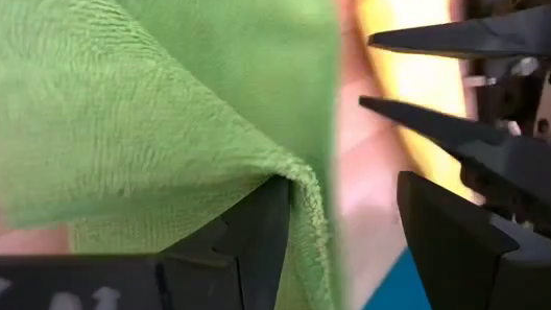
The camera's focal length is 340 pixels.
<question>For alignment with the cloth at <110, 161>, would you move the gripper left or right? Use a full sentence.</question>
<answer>With the gripper as reference, the cloth at <110, 161> sits to the left.</answer>
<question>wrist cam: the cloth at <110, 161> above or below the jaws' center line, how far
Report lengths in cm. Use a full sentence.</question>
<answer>In the tool frame, the cloth at <110, 161>'s up/down displacement from the approach line is 0.8 cm up.</answer>
